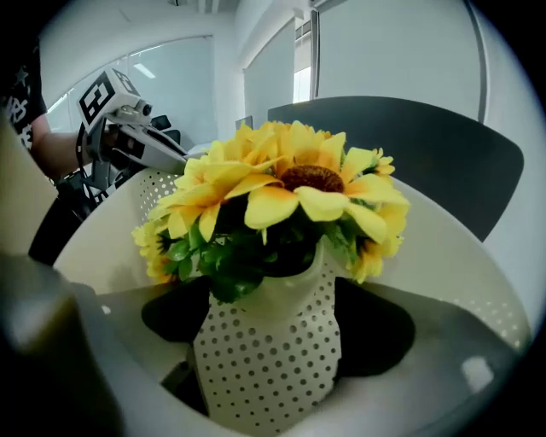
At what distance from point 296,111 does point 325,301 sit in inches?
19.26

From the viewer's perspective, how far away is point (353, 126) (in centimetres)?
20.3

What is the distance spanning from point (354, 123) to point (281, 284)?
1.004ft

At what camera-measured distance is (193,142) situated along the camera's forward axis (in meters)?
1.500

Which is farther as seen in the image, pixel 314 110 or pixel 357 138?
pixel 314 110

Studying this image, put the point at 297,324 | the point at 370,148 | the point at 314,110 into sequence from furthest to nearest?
the point at 314,110, the point at 370,148, the point at 297,324

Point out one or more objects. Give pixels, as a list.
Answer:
- white perforated pot (269, 342)

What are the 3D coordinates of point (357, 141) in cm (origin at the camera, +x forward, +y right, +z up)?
(20.8, 17.4, 15.1)

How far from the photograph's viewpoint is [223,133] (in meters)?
1.559

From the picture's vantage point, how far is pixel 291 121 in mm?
386

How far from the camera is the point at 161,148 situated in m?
0.117

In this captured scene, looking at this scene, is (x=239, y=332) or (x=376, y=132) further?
(x=376, y=132)

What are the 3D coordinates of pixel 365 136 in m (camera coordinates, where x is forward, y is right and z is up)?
(0.189, 0.179, 0.153)

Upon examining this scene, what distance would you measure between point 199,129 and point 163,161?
1915mm

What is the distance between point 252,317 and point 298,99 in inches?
38.24

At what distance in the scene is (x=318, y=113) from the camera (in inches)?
10.64

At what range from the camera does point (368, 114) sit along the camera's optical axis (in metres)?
0.165

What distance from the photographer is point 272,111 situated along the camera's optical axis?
0.482m
